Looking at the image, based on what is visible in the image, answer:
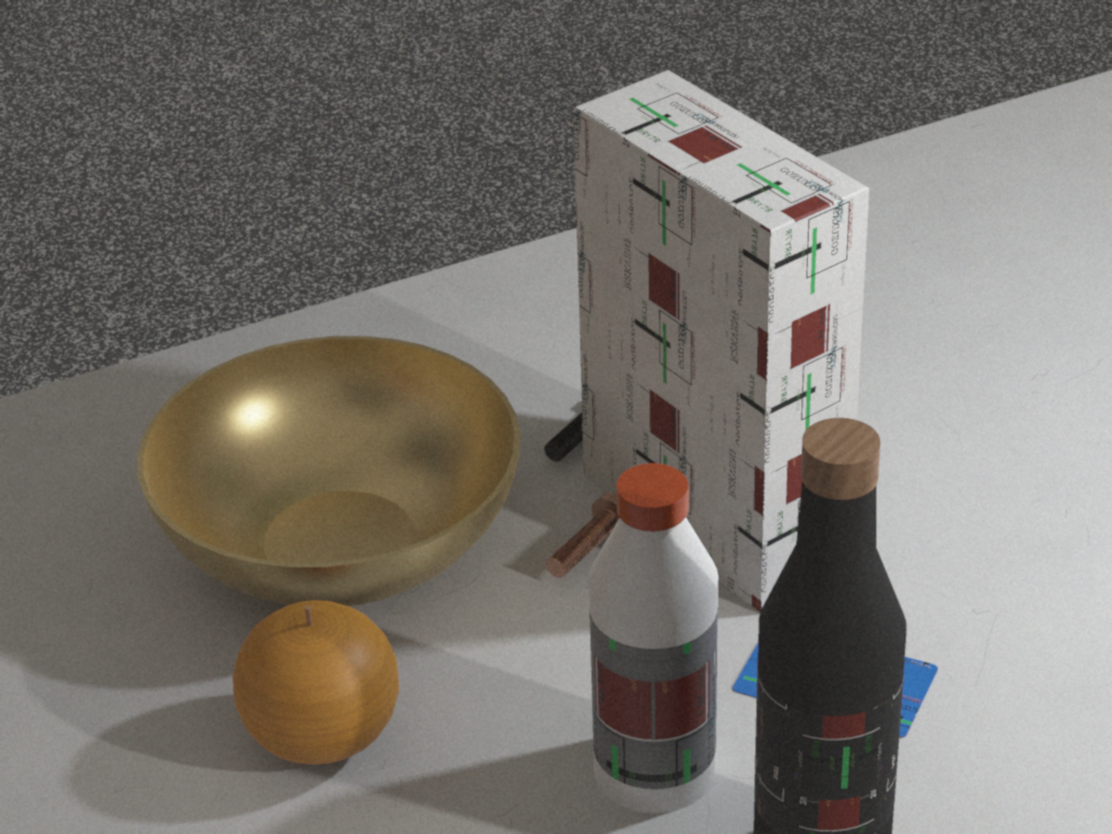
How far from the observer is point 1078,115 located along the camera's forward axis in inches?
63.36

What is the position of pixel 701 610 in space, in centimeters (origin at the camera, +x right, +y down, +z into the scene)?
(6.2, 8.2, 105.8)

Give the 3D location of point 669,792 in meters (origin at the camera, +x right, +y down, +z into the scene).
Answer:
(0.051, 0.168, 1.112)

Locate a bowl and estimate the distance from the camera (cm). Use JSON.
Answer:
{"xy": [330, 467], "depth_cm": 131.8}

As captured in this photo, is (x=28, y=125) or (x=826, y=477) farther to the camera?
(x=28, y=125)

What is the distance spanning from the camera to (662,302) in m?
1.189

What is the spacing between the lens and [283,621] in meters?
1.127

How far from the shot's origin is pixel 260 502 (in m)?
1.298

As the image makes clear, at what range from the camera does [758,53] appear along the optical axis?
10.138 ft

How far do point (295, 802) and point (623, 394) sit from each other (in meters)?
0.270

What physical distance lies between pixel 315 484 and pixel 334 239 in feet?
4.866

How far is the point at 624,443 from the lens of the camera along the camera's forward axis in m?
1.271

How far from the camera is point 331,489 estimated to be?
1309 millimetres

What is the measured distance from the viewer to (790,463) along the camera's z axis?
1182 mm

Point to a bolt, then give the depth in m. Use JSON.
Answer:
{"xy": [586, 537], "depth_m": 1.252}

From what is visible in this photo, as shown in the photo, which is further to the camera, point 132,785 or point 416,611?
point 416,611

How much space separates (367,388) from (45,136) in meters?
1.757

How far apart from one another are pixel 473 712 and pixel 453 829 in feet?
0.251

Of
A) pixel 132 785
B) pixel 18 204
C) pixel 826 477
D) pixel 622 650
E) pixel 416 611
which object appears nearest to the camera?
pixel 826 477
